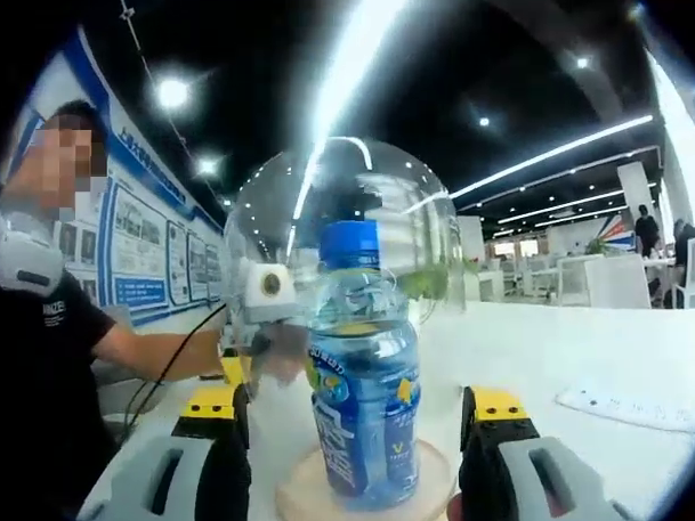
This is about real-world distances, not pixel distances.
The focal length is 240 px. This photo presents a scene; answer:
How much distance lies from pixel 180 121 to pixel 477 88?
129.95 inches

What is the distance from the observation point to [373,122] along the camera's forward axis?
2.554 metres

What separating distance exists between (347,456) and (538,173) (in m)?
4.706

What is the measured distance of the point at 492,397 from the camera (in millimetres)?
72

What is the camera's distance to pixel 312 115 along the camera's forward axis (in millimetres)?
2347

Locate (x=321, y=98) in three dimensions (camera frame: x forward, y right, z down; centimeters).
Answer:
(209.5, -28.5, -169.1)

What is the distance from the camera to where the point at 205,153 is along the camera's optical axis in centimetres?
269.8

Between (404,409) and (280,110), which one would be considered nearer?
(404,409)

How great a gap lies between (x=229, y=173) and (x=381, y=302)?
3.954 meters

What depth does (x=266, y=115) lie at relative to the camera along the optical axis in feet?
7.413

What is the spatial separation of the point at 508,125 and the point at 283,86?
8.806 ft

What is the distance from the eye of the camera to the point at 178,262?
8.772 feet

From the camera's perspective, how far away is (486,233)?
5039mm

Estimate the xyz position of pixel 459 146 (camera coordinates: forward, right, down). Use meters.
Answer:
(2.859, 1.546, -1.625)

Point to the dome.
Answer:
(437, 220)

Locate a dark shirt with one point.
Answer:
(38, 357)

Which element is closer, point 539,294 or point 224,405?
point 224,405

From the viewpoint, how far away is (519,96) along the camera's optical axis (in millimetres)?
1678
